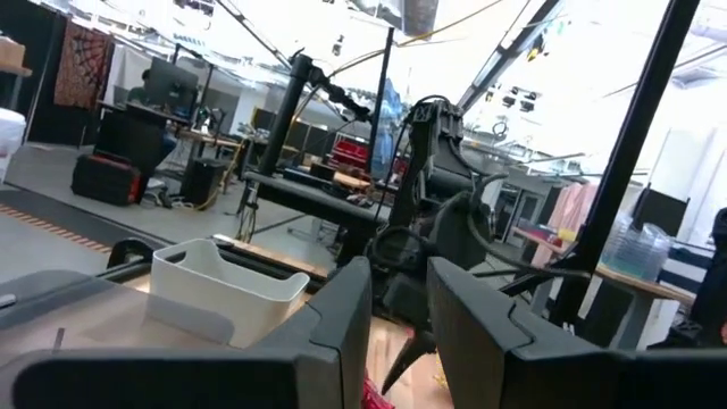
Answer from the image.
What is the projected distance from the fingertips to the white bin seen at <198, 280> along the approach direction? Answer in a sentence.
I'd say 30.1 cm.
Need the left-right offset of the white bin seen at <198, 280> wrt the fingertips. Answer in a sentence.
I'd say 22.1 cm left.
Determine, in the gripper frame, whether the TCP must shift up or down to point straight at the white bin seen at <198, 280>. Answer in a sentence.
Shift down.
